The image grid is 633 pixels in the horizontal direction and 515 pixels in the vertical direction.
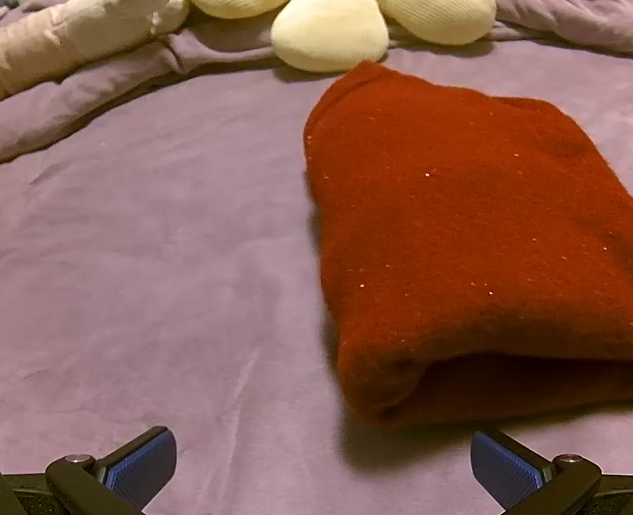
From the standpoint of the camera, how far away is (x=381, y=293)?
0.210m

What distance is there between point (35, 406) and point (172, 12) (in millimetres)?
604

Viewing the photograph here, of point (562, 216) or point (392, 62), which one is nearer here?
point (562, 216)

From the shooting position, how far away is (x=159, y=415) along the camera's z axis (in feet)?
0.877

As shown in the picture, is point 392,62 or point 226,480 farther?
point 392,62

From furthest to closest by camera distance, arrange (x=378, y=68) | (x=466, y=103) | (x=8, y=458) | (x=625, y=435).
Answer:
1. (x=378, y=68)
2. (x=466, y=103)
3. (x=8, y=458)
4. (x=625, y=435)

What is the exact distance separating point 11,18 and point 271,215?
0.834 meters

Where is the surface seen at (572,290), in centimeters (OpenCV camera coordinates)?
(12.1, 1.3, 19.6)

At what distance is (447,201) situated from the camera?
233 mm

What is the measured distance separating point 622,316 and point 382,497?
0.156 metres

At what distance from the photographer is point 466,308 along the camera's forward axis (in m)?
0.190

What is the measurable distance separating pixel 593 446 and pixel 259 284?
24.9cm

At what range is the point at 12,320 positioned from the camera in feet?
1.145

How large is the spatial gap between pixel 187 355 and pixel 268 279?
8.2 centimetres

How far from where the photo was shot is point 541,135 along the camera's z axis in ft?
1.006

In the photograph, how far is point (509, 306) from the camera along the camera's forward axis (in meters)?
0.189

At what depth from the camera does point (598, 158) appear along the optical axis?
0.302 meters

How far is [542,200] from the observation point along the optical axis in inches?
9.50

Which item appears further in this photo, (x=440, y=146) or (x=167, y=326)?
(x=167, y=326)

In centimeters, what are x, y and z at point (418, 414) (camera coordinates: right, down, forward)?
(5.0, 7.6, 21.3)

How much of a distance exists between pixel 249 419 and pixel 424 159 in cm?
18.3

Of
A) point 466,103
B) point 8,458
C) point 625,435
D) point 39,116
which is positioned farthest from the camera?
point 39,116

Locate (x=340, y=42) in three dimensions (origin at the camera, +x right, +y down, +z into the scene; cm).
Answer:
(3.1, -29.3, 58.1)
